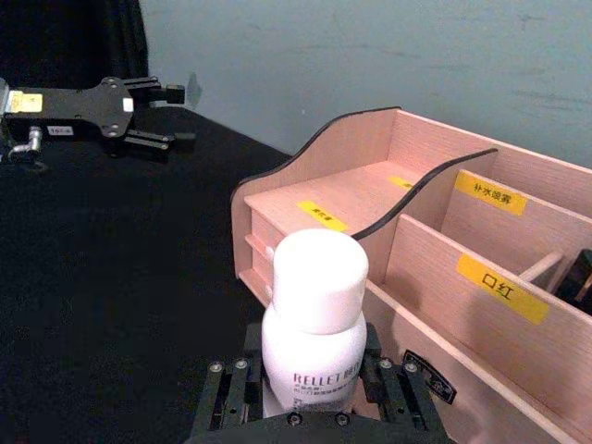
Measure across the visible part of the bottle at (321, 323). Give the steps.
Physical size: about 3.8 cm
Opposite edges: (263, 322), (364, 324)
Size in the image = sqrt((364 - 263)^2 + (324 - 322)^2) = 101 px
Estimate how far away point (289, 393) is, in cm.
13.5
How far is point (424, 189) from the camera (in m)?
0.25
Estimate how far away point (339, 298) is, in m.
0.12
